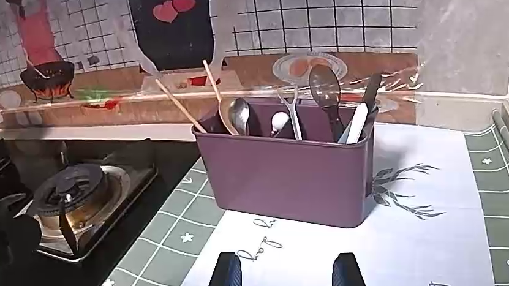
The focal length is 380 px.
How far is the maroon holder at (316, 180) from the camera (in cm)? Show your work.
Real span: about 18.8 cm
Opposite edges: (198, 145), (372, 170)
Span in the image = sqrt((372 - 198)^2 + (170 - 145)^2) = 176 px
Depth = focal length * real span / span in the image = 380 * 18.8 / 176 = 40.6 cm
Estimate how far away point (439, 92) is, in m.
0.536
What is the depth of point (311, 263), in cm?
36.2
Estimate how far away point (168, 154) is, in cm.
58.1
